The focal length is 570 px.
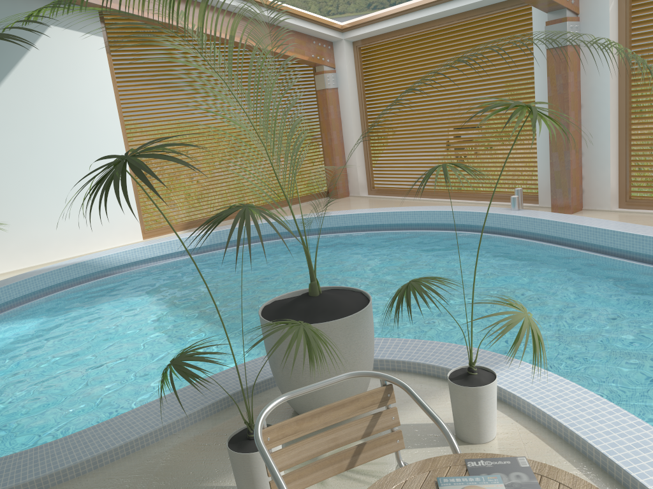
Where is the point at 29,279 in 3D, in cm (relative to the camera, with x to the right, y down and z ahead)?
(-393, 46, 749)

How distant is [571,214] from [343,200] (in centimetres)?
488

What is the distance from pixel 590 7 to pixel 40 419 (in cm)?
755

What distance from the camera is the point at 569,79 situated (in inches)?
287

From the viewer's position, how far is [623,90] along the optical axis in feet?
23.9

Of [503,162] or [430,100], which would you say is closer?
[503,162]

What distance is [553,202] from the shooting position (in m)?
7.83

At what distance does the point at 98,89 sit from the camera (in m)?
8.78

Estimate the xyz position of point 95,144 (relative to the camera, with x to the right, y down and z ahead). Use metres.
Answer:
(-3.60, -1.56, 8.84)

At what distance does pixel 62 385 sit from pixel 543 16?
23.9 feet

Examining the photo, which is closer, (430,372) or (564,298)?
(430,372)

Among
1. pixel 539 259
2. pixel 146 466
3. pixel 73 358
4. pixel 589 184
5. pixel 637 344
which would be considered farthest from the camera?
pixel 589 184

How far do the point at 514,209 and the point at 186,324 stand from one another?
4776 millimetres

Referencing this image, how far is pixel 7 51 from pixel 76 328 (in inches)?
173

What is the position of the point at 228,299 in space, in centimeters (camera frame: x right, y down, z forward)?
(-114, 64, 661)

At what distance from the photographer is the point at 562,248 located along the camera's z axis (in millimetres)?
7054

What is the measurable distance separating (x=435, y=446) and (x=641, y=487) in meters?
0.93

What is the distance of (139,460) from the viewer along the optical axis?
308 centimetres

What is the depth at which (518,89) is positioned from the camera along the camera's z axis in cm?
869

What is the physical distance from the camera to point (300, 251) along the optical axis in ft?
28.1

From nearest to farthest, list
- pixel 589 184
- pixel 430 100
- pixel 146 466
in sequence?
pixel 146 466
pixel 589 184
pixel 430 100

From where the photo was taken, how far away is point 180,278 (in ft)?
25.7

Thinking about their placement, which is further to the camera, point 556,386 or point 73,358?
point 73,358
